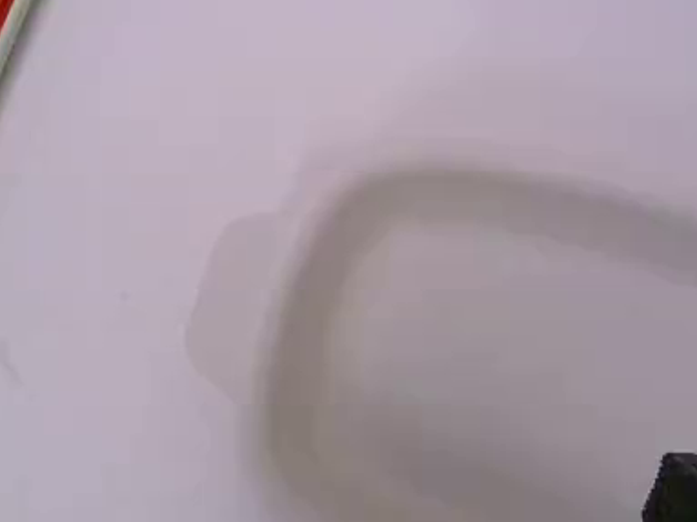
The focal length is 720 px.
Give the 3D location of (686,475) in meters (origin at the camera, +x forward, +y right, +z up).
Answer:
(0.090, 0.041, -0.026)

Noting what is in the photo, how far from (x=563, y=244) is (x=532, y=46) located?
84 millimetres

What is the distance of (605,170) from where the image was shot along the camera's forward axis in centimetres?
28.1

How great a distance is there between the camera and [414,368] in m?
0.27

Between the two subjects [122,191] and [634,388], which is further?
[122,191]

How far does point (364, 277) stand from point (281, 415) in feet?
0.20

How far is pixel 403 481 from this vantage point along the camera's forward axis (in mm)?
261

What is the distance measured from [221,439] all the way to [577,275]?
0.15m

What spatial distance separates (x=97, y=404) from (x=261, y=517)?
0.251 feet

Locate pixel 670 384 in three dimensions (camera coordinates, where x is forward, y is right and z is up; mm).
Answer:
(261, 114, -44)

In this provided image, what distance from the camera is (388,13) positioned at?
30.0 centimetres

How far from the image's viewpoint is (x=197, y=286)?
28.1cm

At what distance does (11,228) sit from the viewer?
0.29 m

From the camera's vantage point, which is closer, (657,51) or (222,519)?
(222,519)

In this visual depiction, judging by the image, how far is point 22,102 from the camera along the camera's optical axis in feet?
0.99

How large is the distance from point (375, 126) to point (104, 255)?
122mm

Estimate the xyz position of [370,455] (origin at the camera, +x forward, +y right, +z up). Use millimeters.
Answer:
(263, 8, -71)

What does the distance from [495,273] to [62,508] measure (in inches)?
7.34

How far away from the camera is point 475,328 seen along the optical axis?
0.27m

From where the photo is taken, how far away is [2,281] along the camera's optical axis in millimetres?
286

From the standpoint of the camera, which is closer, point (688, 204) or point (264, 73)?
point (688, 204)
